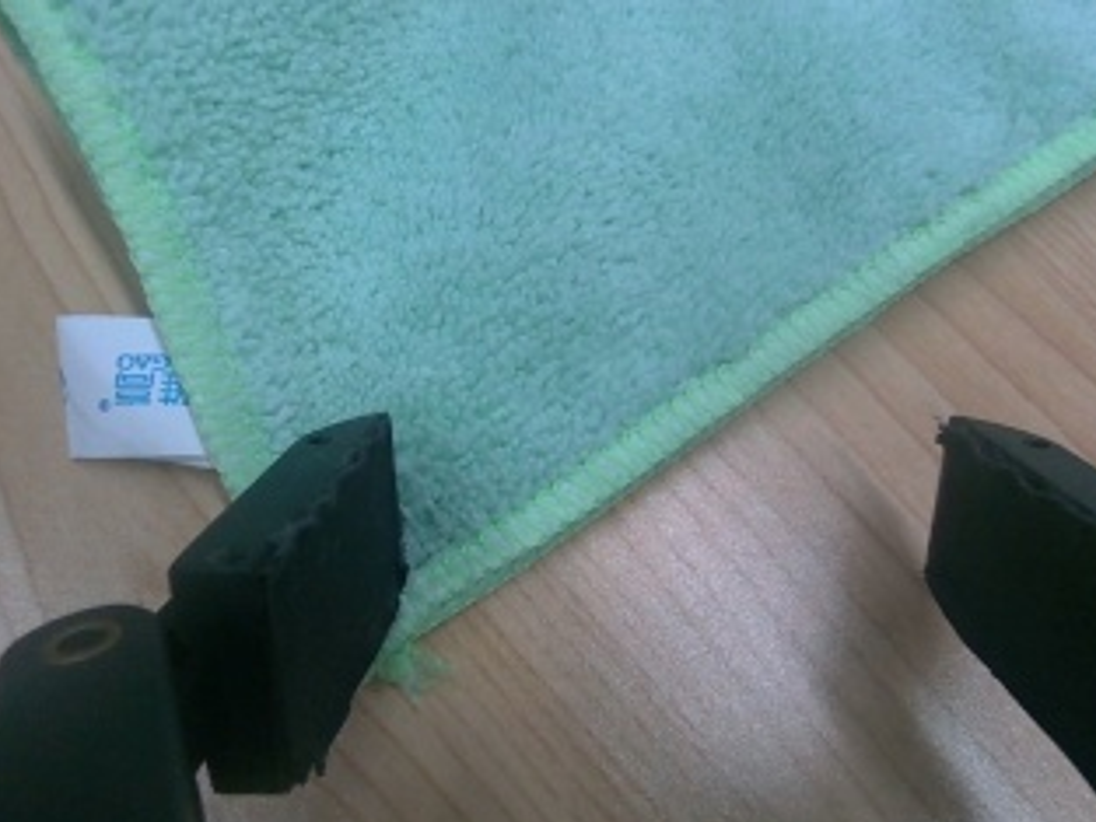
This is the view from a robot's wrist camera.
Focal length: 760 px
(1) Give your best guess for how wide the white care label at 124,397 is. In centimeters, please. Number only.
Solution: 1.8
